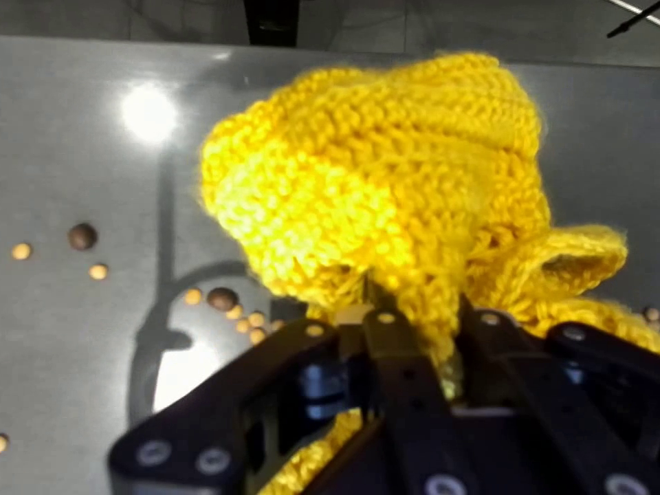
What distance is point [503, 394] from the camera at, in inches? 4.0
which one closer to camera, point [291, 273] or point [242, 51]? point [291, 273]
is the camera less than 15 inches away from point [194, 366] Yes
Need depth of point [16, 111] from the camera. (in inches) 7.4
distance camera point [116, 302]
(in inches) 7.5
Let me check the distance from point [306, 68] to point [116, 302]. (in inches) 4.6
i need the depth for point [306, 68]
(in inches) 7.7
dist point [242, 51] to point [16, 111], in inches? 3.4
